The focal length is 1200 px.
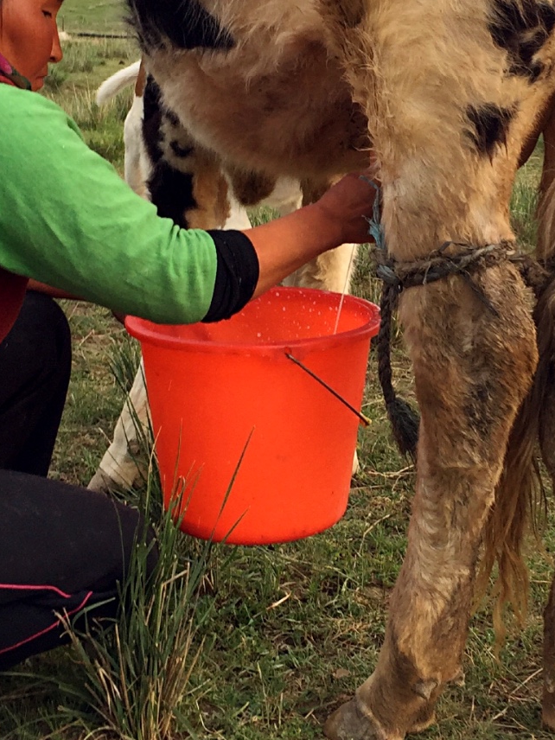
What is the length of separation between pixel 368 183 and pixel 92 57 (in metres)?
18.1

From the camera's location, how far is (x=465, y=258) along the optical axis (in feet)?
7.32

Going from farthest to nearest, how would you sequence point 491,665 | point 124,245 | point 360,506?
point 360,506 → point 491,665 → point 124,245

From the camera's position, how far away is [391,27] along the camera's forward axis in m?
2.24

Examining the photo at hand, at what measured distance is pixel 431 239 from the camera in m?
2.26

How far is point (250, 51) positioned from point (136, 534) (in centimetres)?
110

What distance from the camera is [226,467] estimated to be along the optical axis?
2.65 m

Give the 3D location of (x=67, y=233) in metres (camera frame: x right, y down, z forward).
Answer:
(-0.36, -0.24, 2.11)

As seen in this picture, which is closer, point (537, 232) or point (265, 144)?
point (537, 232)

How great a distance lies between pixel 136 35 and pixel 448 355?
148 centimetres

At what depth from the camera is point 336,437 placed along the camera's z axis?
2.70m

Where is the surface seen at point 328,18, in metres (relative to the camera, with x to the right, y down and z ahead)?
(0.10, -0.73, 2.43)

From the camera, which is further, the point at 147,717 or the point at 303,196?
the point at 303,196

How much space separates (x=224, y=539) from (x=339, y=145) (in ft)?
3.43

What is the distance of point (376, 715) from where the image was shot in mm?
2452

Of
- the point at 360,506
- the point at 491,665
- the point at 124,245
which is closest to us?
the point at 124,245

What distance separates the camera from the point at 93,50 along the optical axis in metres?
21.7

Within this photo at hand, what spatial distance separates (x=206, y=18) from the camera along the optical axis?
2818 mm

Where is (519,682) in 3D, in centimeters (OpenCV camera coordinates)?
(53, 67, 266)

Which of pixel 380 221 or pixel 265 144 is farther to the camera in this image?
pixel 265 144

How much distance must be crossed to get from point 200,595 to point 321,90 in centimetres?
121

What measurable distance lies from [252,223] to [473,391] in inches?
162

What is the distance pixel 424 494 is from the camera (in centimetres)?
238
